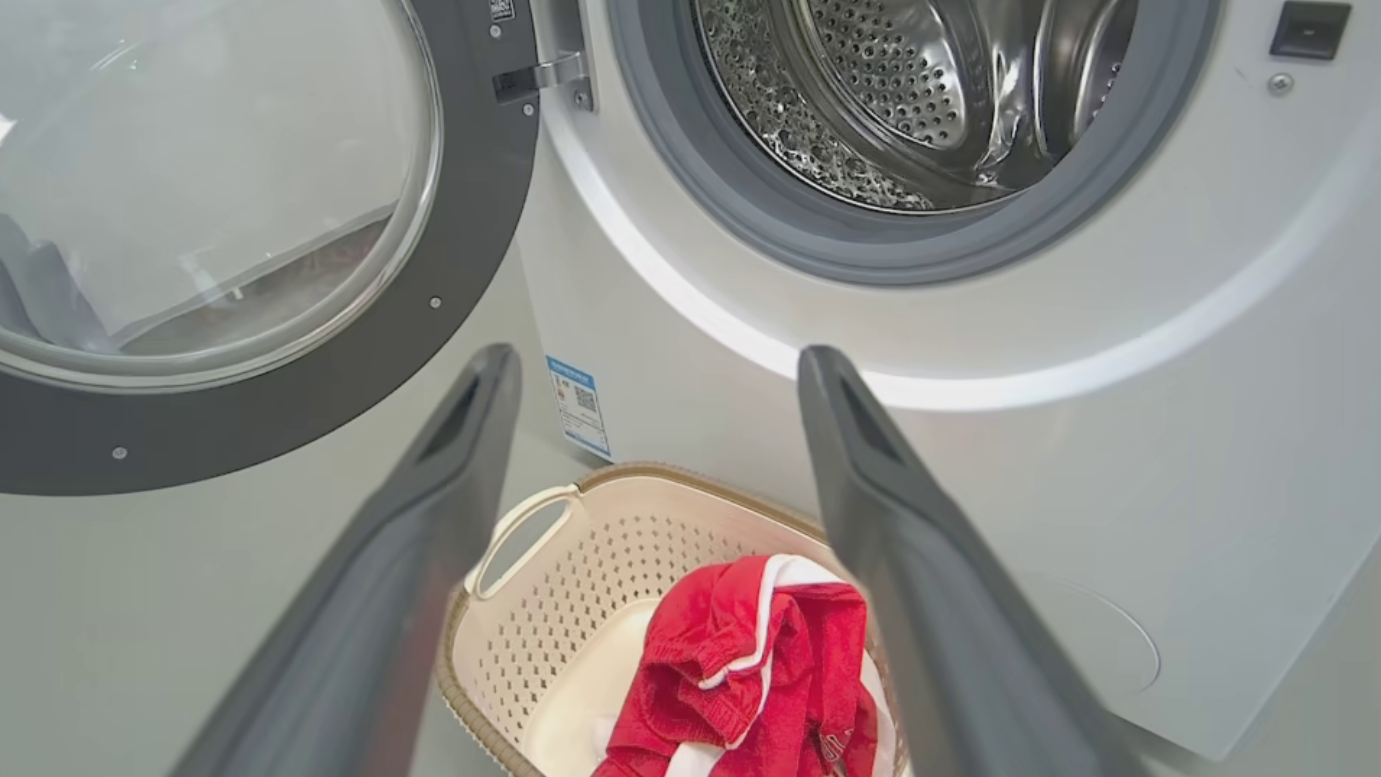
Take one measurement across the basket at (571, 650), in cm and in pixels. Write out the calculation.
Physical span: about 23.3 cm
Opposite edges: (480, 744), (728, 489)
Span in pixels = sqrt((728 - 480)^2 + (744 - 489)^2) = 356 px
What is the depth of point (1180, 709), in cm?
44.0
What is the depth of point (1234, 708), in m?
0.415
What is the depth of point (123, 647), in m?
0.632
